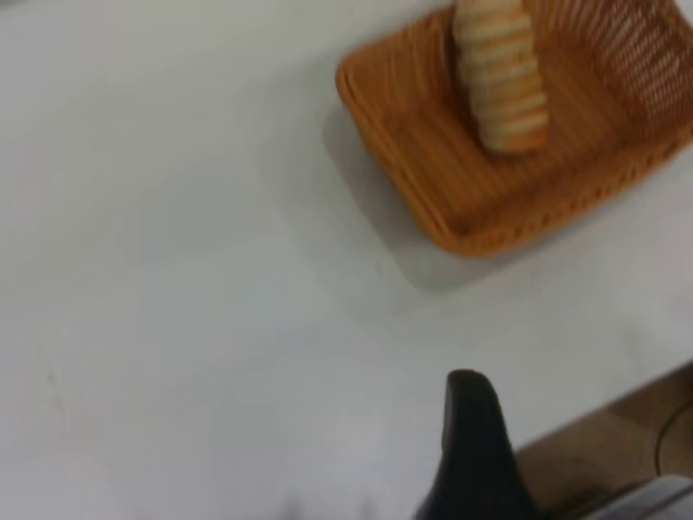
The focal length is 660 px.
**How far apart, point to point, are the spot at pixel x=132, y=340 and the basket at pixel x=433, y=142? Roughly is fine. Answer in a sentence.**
The distance from the spot at pixel x=132, y=340 to the basket at pixel x=433, y=142 is 31 centimetres.

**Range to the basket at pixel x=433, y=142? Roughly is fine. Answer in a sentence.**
The camera is separated from the basket at pixel x=433, y=142 by 59 centimetres.

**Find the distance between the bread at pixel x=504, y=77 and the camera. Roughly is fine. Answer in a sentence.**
The bread at pixel x=504, y=77 is at a depth of 53 centimetres.

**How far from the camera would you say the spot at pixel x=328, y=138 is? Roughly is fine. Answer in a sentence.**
The camera is separated from the spot at pixel x=328, y=138 by 60 centimetres.

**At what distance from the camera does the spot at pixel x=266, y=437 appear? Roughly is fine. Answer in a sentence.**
The spot at pixel x=266, y=437 is at a depth of 51 centimetres.

